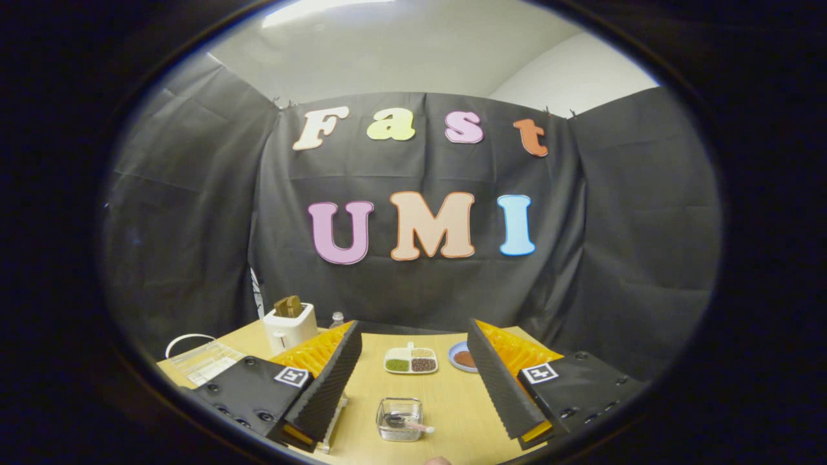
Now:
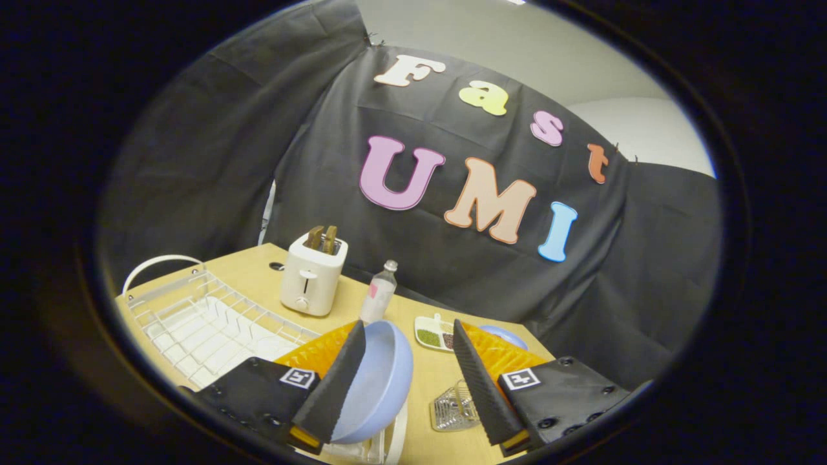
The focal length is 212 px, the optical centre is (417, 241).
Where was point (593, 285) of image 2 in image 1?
[584, 258]
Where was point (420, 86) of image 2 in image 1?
[331, 140]
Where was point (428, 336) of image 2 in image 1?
[397, 364]
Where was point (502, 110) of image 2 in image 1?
[411, 131]
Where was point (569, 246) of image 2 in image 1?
[534, 232]
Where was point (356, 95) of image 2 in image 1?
[285, 169]
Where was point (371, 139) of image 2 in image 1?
[309, 208]
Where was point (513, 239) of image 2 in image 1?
[469, 251]
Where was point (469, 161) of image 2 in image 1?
[394, 198]
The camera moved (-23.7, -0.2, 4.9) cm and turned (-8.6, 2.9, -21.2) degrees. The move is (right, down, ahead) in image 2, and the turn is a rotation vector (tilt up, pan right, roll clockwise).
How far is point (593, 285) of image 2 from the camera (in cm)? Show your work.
Match in image 1: (584, 258)
Lens distortion: too large to triangulate
Estimated depth ≈ 82.7 cm
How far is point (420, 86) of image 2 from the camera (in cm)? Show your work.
Match in image 1: (331, 140)
Lens distortion: too large to triangulate
Estimated depth ≈ 73.9 cm
